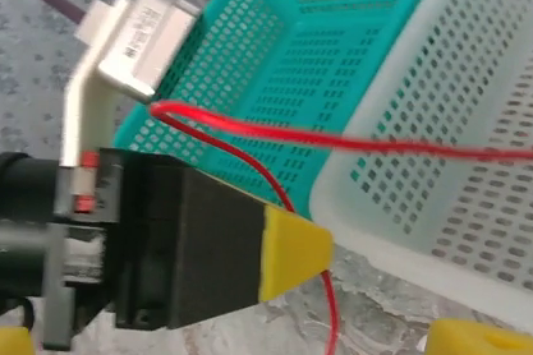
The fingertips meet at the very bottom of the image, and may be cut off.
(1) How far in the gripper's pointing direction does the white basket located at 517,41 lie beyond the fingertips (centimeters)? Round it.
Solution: about 35 centimeters
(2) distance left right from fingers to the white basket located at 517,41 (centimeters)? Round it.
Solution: 25 centimeters right
